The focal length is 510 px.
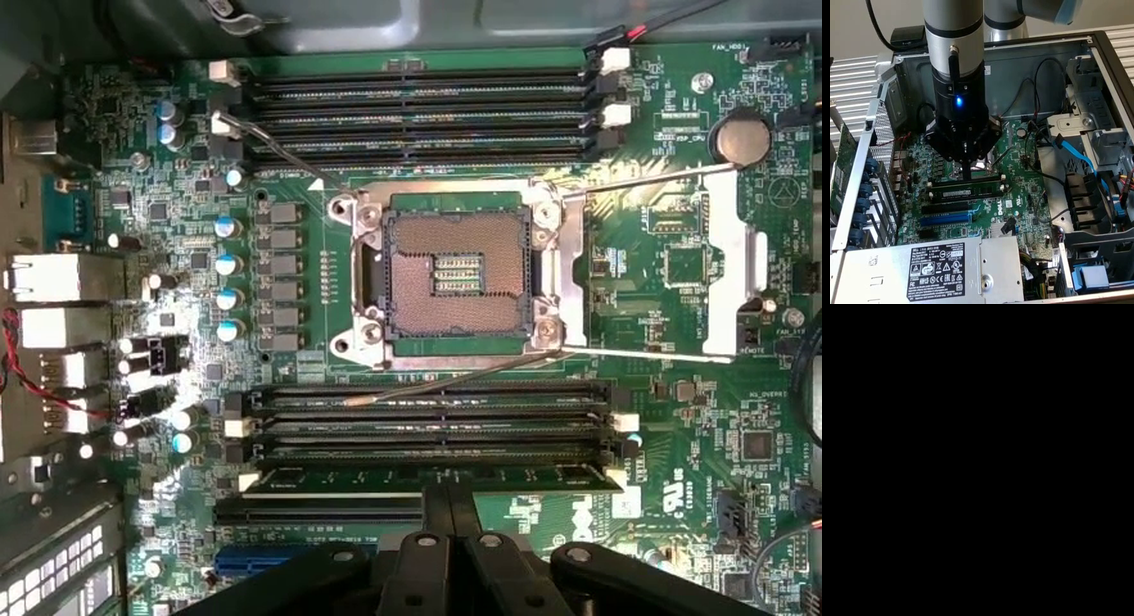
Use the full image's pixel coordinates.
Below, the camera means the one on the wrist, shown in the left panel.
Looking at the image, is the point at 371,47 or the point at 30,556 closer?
the point at 30,556

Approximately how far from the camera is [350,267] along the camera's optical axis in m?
0.206

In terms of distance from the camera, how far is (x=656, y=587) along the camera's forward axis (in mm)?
85

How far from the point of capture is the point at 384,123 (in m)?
0.203

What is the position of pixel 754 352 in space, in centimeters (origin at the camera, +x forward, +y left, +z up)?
(20.3, -14.0, -1.6)

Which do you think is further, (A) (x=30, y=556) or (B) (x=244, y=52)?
(B) (x=244, y=52)

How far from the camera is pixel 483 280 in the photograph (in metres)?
0.203

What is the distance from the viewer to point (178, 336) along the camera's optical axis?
0.688 feet

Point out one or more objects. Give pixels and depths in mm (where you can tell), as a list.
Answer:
- ram (428, 475)
- empty processor socket (459, 272): 204 mm

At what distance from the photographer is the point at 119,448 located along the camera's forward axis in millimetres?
212

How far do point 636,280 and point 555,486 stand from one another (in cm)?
8.8

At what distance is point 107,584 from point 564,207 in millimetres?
239

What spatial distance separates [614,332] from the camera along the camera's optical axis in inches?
8.04

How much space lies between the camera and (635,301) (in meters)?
0.204

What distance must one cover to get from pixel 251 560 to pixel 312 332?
0.095m

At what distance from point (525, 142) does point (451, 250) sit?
0.052m

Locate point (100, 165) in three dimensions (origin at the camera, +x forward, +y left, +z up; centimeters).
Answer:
(20.8, 12.9, 6.2)
